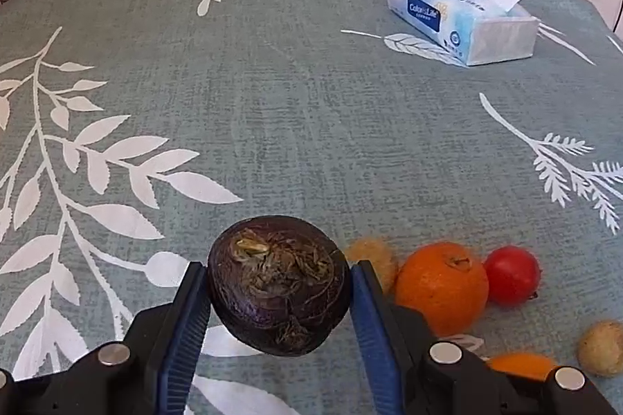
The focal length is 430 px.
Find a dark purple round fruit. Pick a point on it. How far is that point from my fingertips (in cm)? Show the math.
Where the fingertips would meet: at (278, 275), depth: about 13.1 cm
Dark purple round fruit: at (282, 289), depth: about 10.5 cm
Forward = object depth - fingertip depth = 10.5 - 13.1 = -2.6 cm
Right of the fingertips: about 0.1 cm
Down from the fingertips: about -0.3 cm
Straight-line distance = sqrt(forward^2 + right^2 + down^2) = sqrt((-2.6)^2 + 0.1^2 + (-0.3)^2) = 2.6 cm
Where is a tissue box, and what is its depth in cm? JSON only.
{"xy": [450, 12], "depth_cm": 31.0}
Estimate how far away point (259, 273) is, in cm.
10.7
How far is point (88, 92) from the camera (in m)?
0.277
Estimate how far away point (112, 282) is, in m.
0.175
